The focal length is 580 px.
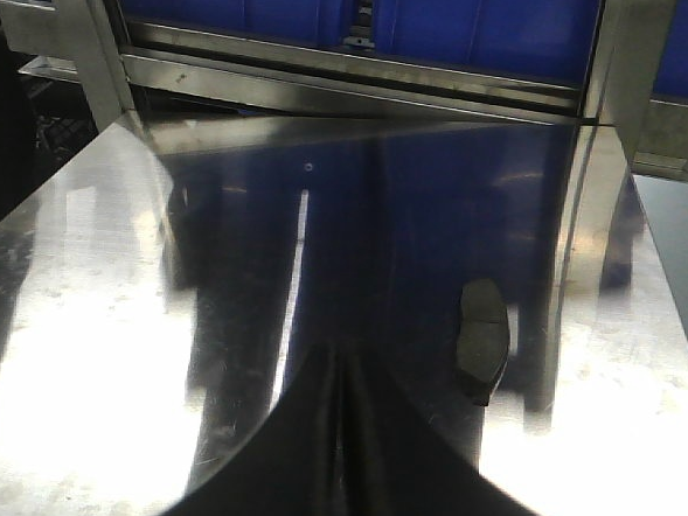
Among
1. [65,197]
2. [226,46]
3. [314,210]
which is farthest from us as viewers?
[226,46]

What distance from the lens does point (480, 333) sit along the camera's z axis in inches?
16.12

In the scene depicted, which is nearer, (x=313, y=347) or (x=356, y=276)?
(x=313, y=347)

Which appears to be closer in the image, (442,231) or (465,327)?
(465,327)

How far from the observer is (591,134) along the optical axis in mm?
642

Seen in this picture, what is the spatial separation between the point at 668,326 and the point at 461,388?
0.162 m

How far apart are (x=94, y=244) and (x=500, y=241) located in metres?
0.367

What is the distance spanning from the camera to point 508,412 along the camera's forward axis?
1.223ft

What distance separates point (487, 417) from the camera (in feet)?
1.219

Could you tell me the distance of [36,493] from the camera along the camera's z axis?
1.132 feet

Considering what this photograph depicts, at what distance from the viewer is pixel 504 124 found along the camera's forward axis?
681 mm

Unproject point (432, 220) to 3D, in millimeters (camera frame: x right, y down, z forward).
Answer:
(83, -36, 540)

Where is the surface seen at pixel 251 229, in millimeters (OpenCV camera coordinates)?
(-87, -27, 541)

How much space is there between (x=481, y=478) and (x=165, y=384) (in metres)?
0.365

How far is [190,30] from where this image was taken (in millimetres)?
728

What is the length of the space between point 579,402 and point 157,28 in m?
0.655

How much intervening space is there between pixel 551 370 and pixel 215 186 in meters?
0.375

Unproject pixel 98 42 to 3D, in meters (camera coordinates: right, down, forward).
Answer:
(-0.299, -0.264, 0.701)

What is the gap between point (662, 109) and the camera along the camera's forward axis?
680 millimetres

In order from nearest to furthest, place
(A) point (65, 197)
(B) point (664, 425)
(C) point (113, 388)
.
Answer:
(B) point (664, 425)
(C) point (113, 388)
(A) point (65, 197)

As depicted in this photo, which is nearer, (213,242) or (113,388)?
(113,388)

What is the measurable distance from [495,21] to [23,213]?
57.1 centimetres

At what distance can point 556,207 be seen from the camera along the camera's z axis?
1.785 feet
